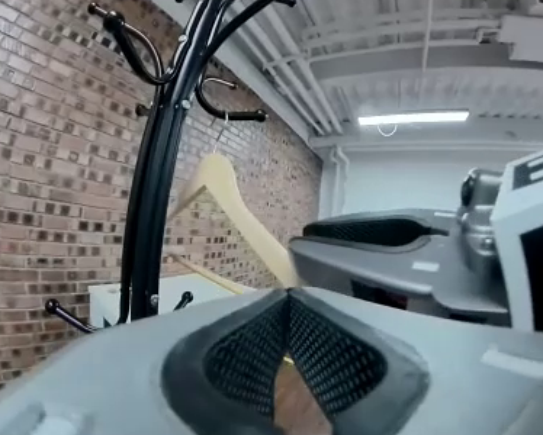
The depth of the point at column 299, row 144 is 9.7 ft.
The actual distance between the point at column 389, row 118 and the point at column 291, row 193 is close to 5.0 ft.
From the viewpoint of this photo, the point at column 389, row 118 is 6.6 ft away.
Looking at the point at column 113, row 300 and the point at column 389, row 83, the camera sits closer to the point at column 113, row 300.
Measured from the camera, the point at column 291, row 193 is 9.4 ft away.
